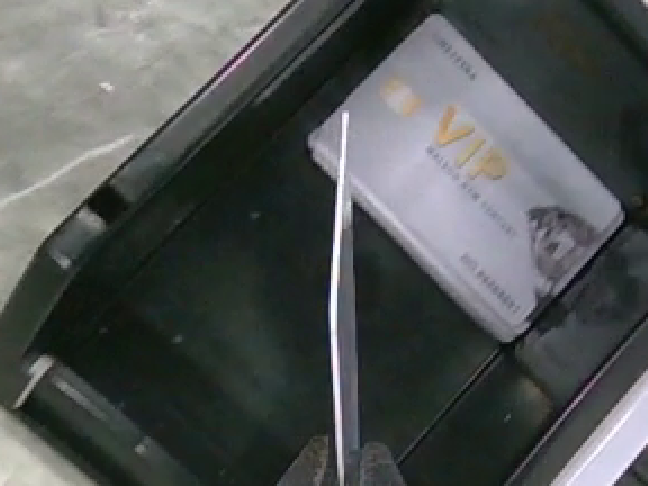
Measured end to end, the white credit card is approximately 9 cm.
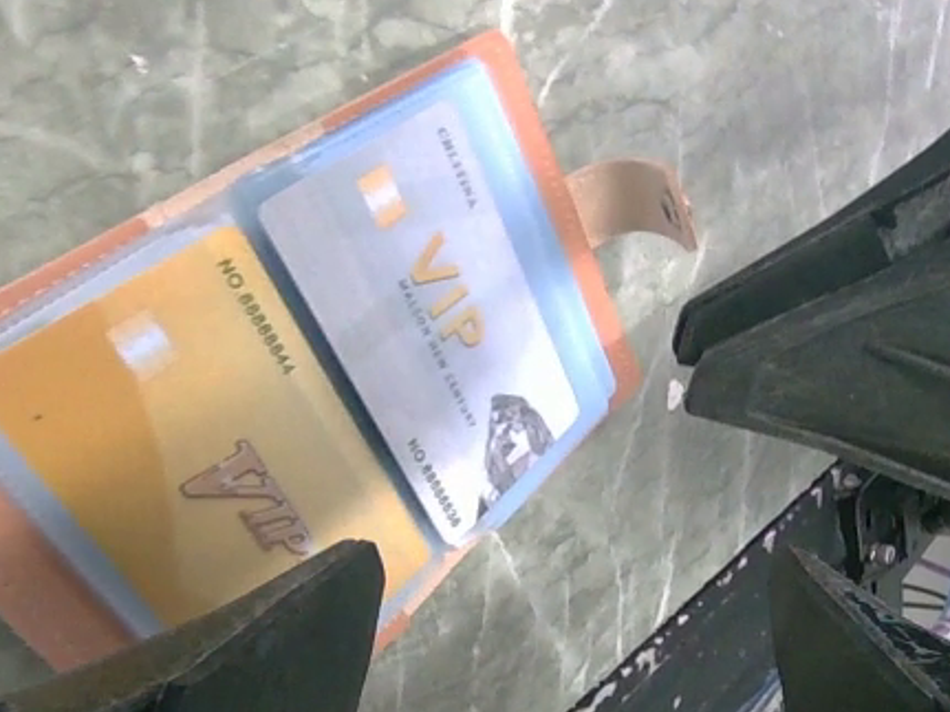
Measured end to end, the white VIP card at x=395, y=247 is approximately 9 cm.
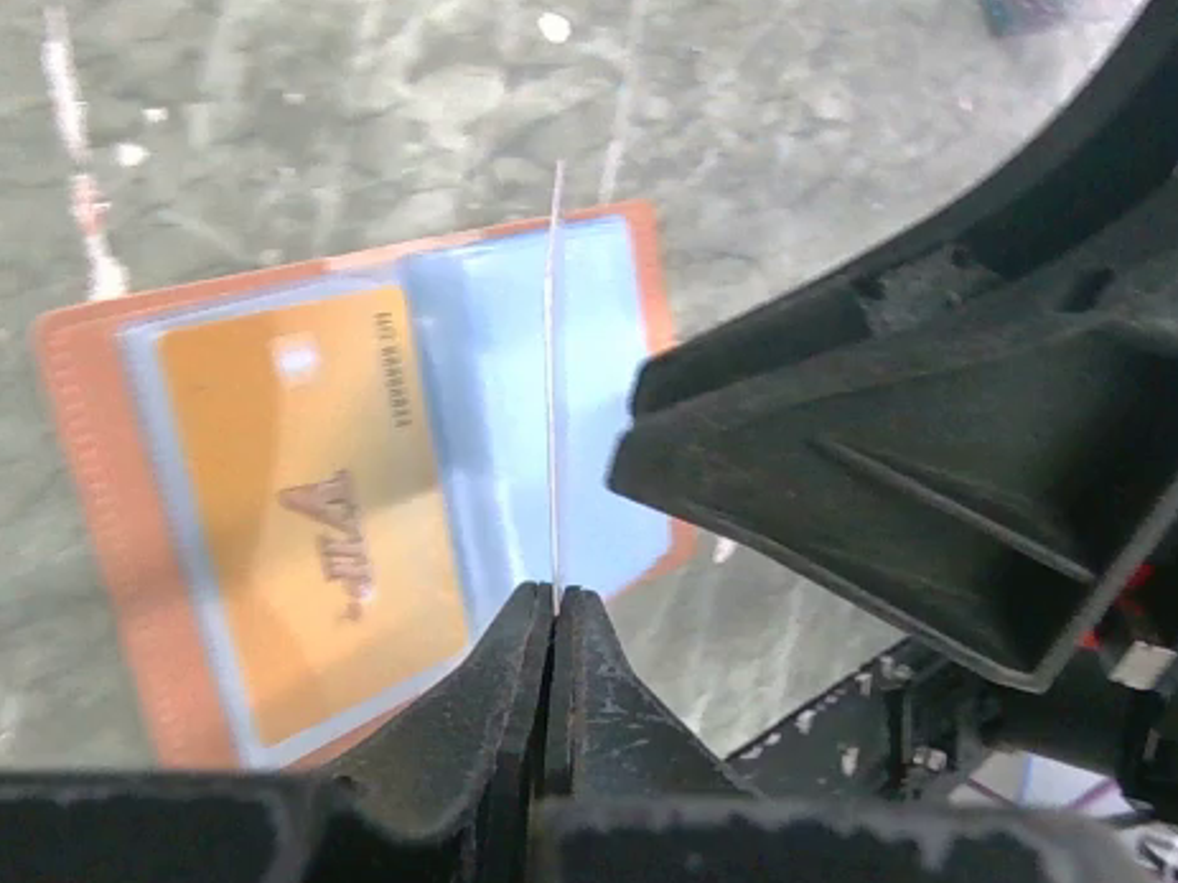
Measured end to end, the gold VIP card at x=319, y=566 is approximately 9 cm.
